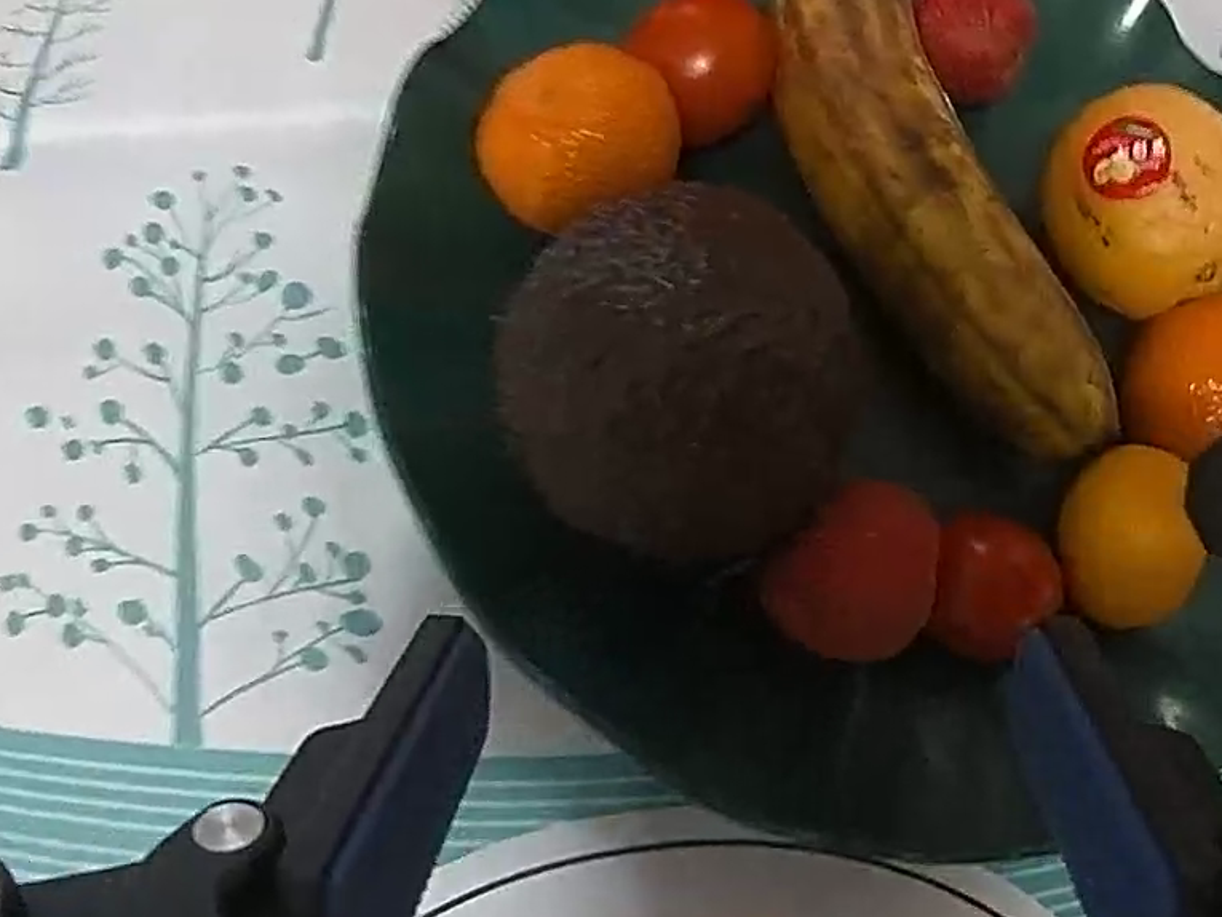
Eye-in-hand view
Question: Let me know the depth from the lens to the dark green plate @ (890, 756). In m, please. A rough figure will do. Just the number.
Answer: 0.17

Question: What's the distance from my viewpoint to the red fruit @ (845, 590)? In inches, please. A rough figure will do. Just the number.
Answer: 6

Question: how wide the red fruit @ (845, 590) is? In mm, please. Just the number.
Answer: 32

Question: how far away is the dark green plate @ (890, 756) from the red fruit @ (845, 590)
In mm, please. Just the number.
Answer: 35

